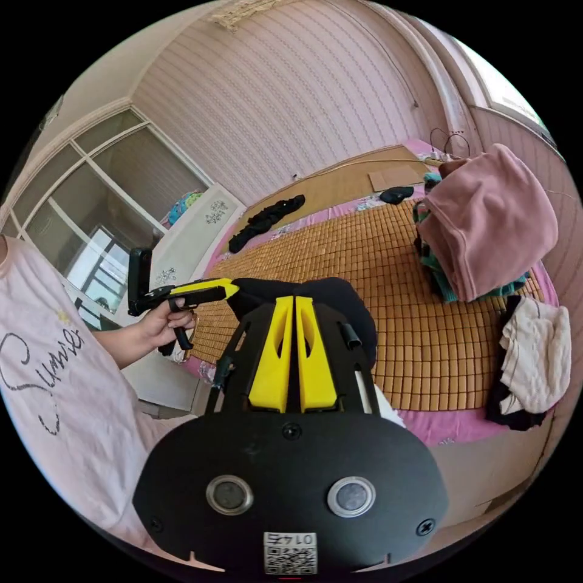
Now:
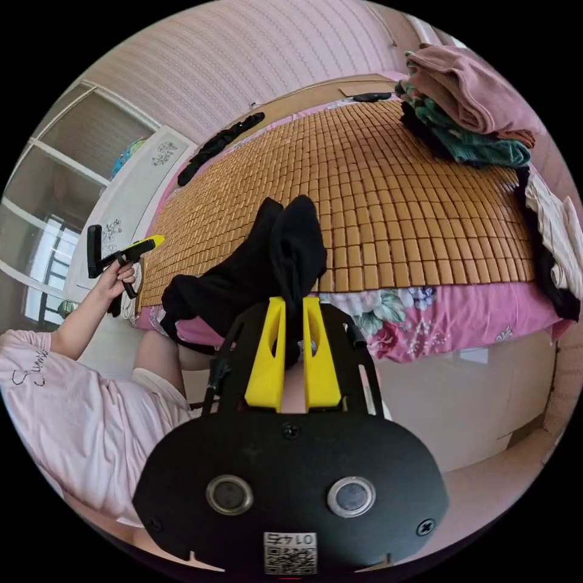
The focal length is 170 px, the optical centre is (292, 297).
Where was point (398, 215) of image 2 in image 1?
[387, 356]
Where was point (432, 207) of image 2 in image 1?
[413, 351]
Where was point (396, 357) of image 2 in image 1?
hidden
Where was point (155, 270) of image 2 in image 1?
[208, 330]
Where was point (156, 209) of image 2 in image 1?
[207, 264]
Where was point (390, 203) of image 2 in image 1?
[384, 345]
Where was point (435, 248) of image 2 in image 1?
[403, 384]
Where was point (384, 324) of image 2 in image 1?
hidden
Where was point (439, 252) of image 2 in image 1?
[404, 387]
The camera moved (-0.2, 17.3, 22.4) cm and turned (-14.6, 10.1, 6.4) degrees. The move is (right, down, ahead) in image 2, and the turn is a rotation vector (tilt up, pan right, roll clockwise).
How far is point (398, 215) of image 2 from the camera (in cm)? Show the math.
Same point in image 1: (387, 356)
Lens distortion: too large to triangulate
Depth by eye: about 25.5 cm
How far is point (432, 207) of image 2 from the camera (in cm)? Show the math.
Same point in image 1: (413, 351)
Lens distortion: too large to triangulate
Depth by eye: about 22.6 cm
